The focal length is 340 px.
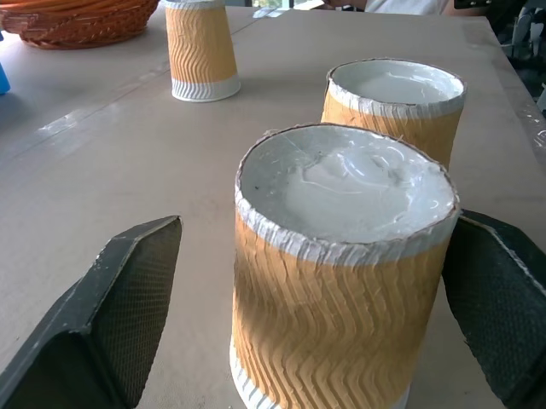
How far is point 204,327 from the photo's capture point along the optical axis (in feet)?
0.437

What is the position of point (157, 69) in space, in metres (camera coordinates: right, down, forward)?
(-0.138, -0.161, 0.393)

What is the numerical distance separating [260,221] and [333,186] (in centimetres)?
2.1

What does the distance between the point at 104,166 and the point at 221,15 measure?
0.570 feet

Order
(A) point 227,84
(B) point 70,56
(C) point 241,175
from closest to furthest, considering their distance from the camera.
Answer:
1. (C) point 241,175
2. (A) point 227,84
3. (B) point 70,56

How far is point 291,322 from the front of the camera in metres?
0.075

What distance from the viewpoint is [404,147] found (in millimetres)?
93

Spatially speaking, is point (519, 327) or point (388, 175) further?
point (388, 175)

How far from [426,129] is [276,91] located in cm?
23.4

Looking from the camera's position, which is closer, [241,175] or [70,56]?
[241,175]

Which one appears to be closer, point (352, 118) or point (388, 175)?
point (388, 175)

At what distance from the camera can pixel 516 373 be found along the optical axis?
62mm

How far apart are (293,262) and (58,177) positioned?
221mm

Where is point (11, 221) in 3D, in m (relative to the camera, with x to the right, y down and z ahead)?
(-0.153, 0.009, 0.193)

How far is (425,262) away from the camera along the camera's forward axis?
0.068 meters

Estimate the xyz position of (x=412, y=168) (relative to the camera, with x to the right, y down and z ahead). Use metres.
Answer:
(0.034, -0.010, 0.084)

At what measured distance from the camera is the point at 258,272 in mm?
75

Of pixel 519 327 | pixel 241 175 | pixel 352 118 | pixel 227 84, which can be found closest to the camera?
pixel 519 327

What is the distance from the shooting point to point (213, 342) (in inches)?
5.03

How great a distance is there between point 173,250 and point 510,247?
7.9 cm

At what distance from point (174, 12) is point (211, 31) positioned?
0.033m

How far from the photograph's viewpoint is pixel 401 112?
0.388 feet

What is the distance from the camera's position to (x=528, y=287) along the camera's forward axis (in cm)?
6.0
